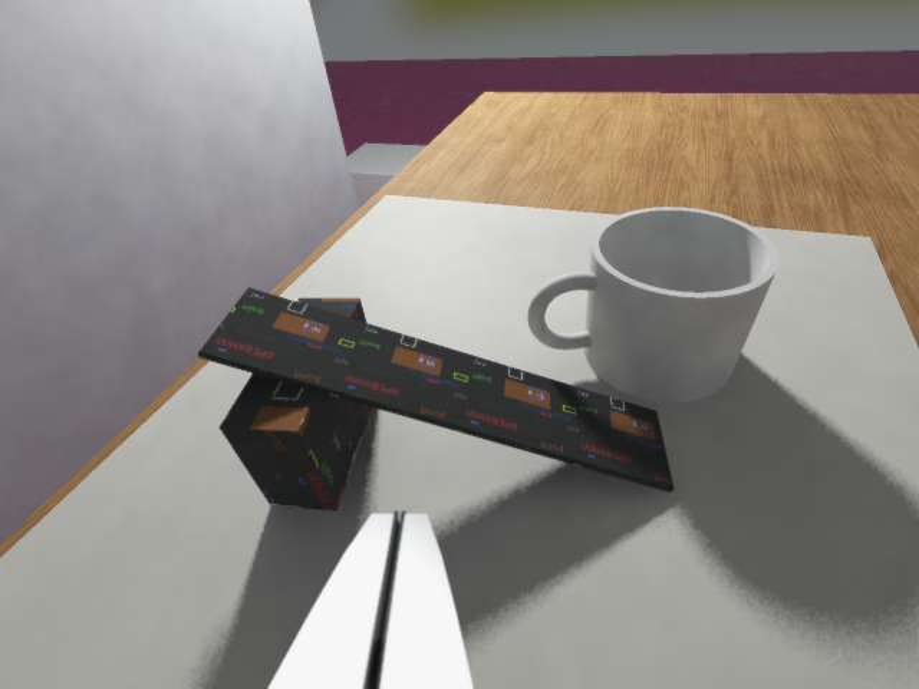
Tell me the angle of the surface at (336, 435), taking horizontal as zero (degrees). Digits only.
90
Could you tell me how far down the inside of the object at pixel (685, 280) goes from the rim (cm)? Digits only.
7
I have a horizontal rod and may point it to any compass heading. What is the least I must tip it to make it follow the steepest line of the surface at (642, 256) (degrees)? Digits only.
89
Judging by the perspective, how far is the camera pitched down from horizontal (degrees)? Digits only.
41
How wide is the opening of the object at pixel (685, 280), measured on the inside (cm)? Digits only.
8
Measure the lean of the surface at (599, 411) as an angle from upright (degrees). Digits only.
69
